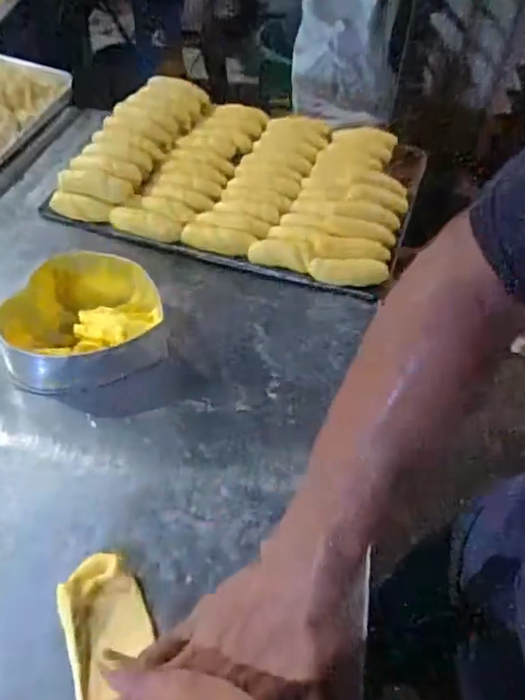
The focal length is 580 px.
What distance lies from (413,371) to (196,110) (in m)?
0.648

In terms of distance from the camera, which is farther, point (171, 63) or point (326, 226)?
point (171, 63)

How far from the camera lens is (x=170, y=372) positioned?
588mm

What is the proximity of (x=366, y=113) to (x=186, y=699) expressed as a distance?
1.586 meters

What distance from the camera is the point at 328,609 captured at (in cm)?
36.6

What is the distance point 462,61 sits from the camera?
5.498ft

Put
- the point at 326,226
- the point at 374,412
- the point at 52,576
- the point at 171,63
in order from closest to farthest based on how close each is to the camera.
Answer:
the point at 374,412 < the point at 52,576 < the point at 326,226 < the point at 171,63

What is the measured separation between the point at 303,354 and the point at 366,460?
0.246 metres

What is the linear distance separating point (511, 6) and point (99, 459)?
1.704m

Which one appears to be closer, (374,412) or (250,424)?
(374,412)

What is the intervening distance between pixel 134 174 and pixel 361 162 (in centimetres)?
30.6

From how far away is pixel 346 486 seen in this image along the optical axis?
1.261 feet

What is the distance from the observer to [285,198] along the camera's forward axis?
0.759 m

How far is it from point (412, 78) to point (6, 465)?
1542mm

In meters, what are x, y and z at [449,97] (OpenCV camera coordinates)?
(0.567, -0.765, 1.772)

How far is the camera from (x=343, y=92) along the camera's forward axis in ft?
5.120

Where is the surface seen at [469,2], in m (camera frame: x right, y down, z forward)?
(0.530, -0.887, 1.497)

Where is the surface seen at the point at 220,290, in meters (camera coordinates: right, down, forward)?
(-0.049, -0.070, 0.688)

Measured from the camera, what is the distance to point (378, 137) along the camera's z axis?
33.46 inches

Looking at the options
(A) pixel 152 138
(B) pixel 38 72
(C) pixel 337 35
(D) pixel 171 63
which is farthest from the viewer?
(D) pixel 171 63

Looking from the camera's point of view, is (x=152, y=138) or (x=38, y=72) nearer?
(x=152, y=138)

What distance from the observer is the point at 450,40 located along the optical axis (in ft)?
5.206

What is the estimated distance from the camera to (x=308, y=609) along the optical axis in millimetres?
368
